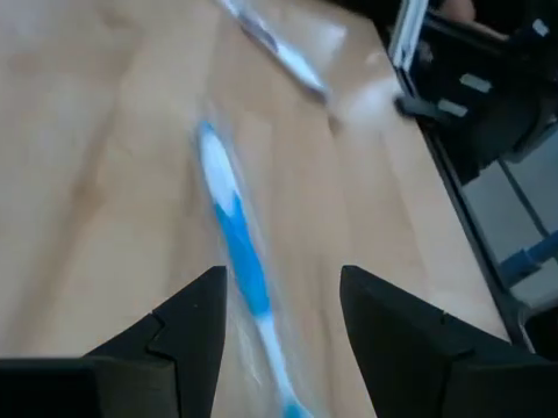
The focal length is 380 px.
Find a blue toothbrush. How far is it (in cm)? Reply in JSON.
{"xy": [234, 226], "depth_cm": 18.8}
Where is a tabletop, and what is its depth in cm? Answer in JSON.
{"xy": [24, 174], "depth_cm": 17.2}
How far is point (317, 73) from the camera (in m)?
0.35
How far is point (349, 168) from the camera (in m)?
0.26
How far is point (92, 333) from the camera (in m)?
0.14
